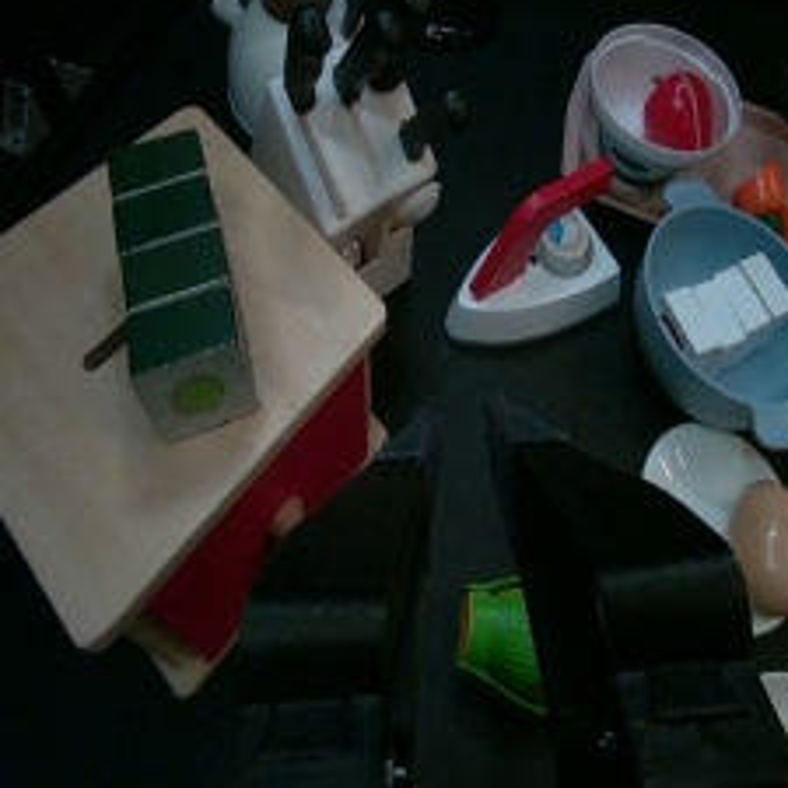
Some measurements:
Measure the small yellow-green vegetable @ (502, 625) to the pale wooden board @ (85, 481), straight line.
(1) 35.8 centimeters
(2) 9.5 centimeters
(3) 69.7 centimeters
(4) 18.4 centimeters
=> 4
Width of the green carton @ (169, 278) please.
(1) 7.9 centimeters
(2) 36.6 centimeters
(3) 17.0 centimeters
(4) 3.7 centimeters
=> 4
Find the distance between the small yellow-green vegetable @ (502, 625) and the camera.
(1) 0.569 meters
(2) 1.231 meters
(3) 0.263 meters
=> 3
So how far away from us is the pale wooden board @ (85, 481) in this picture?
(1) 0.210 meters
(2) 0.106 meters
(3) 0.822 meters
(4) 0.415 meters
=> 1
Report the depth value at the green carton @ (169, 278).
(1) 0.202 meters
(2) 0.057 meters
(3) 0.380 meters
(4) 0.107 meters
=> 1
